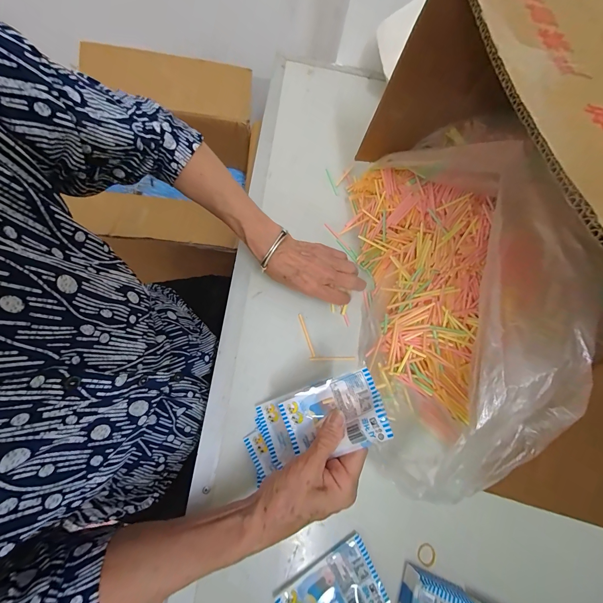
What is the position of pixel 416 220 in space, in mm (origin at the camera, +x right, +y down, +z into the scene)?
(187, -131, 458)

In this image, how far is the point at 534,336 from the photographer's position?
22.2 centimetres

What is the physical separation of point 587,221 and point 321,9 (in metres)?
0.94

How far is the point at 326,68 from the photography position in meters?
0.63

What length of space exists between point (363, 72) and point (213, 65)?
1.175 ft

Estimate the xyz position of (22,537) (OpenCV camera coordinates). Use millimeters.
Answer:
(-190, 161, 193)

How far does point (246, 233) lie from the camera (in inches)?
14.07

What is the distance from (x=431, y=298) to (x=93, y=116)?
1.414 ft

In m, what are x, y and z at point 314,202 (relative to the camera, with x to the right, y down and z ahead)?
(0.024, -0.179, 0.512)

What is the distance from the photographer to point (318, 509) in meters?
0.23

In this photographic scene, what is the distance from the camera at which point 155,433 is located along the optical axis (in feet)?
1.16

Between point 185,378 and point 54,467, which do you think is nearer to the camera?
point 54,467

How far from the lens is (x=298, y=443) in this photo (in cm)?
28.8

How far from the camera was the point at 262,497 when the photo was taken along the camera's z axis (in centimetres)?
24.4

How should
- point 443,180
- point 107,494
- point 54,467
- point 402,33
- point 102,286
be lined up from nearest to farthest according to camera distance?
1. point 54,467
2. point 102,286
3. point 107,494
4. point 443,180
5. point 402,33

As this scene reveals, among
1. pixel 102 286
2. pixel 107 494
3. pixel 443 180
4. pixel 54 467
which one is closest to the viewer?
pixel 54 467

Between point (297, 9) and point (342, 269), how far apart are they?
2.812ft

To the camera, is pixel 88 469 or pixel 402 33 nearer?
pixel 88 469

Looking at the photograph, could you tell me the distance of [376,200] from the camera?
49.0 cm

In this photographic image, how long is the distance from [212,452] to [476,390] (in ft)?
0.95

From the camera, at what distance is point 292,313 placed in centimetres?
40.8

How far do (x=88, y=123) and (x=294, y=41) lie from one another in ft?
2.81
